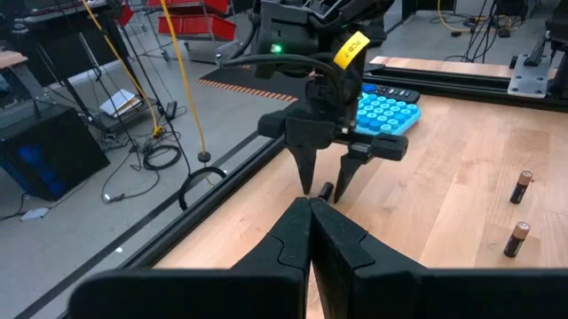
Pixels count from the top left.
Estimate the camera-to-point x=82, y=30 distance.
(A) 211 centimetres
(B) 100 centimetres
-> (A) 211 centimetres
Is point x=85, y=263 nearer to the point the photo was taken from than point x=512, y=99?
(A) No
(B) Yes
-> (A) No
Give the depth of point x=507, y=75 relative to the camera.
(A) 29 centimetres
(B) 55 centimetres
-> (B) 55 centimetres
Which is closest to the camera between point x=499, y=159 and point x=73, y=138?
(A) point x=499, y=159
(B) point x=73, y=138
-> (A) point x=499, y=159
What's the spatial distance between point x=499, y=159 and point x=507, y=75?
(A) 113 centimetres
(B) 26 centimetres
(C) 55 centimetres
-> (B) 26 centimetres
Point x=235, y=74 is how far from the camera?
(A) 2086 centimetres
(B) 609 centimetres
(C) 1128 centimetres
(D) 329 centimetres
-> (D) 329 centimetres
